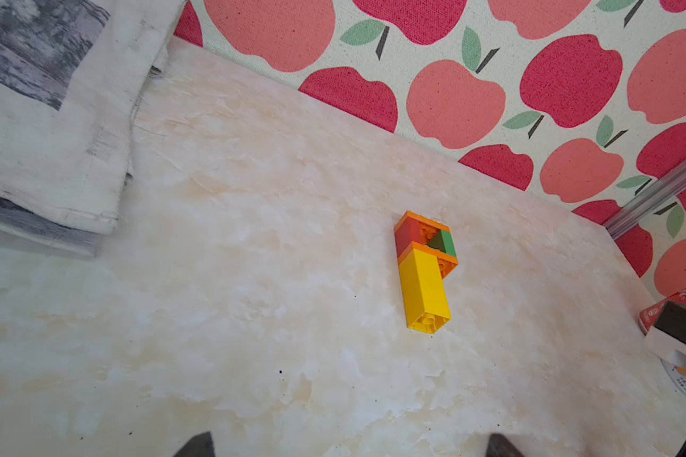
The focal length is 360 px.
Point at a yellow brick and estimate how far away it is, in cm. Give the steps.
Position in the image: (428, 314)
Edge pixels: (403, 294), (443, 288)
Apparent size = √((443 - 403)² + (294 - 288)²) = 40 px
Real size ≈ 4.2 cm
Depth = focal length · real size / apparent size = 360 · 4.2 / 40 = 37.8 cm
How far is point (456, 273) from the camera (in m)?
0.460
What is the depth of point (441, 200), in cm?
55.6
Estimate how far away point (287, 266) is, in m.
0.340
